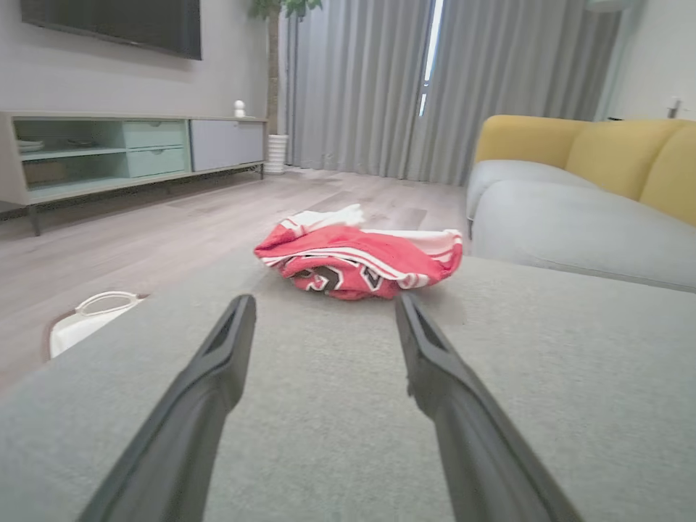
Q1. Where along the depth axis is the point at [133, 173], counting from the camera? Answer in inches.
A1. 73.8

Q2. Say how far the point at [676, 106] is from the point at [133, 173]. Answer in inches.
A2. 116.9

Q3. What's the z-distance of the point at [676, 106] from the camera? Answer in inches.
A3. 77.7

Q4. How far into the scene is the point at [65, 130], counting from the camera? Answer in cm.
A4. 170.6

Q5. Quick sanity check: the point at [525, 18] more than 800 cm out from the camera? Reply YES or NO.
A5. NO

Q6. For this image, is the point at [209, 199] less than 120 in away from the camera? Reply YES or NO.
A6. YES

